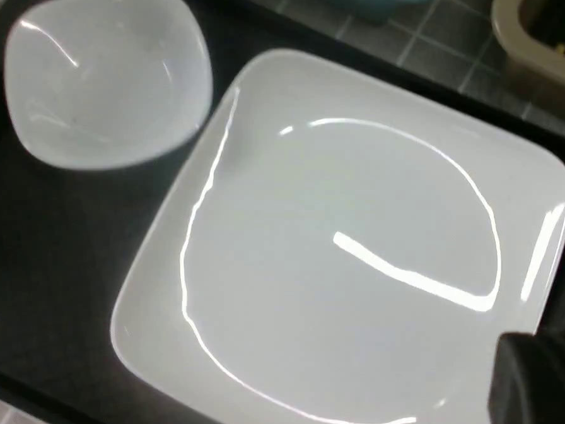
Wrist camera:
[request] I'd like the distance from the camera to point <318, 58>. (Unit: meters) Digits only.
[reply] 0.378
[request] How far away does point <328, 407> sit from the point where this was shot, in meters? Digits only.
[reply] 0.340
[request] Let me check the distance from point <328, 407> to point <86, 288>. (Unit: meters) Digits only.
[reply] 0.168
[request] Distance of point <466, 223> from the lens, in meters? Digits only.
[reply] 0.364
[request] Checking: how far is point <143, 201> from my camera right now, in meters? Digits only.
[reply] 0.380
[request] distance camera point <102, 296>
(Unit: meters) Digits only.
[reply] 0.367
